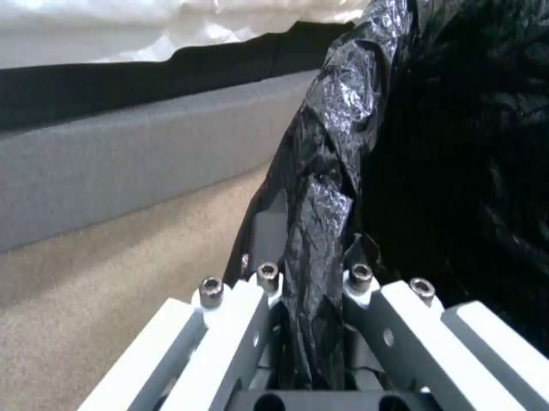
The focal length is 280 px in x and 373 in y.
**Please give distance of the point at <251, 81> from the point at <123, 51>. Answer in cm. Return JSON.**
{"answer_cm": 30.4}

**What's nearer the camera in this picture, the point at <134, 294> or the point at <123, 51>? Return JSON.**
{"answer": "point at <123, 51>"}

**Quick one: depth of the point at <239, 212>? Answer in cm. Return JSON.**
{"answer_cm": 63.3}

